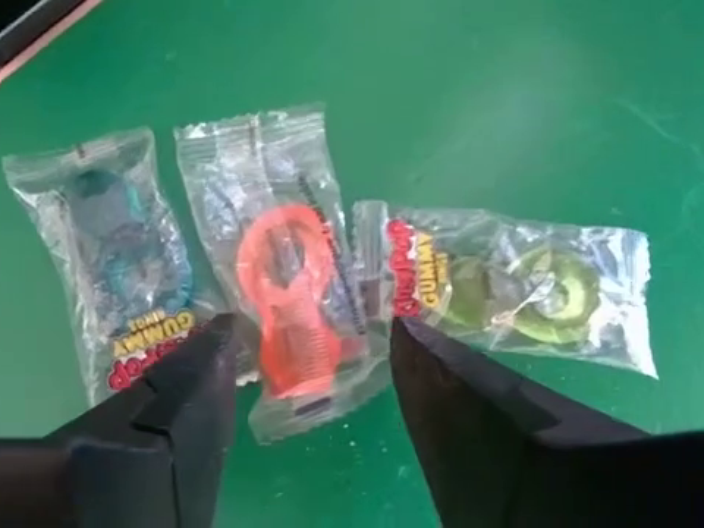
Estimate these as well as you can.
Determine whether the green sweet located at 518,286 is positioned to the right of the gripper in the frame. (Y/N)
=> Y
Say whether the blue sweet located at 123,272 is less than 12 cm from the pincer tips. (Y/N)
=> Y
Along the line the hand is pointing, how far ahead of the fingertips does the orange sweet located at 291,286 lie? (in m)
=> 0.011 m
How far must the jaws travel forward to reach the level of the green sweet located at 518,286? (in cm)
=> 1.6 cm
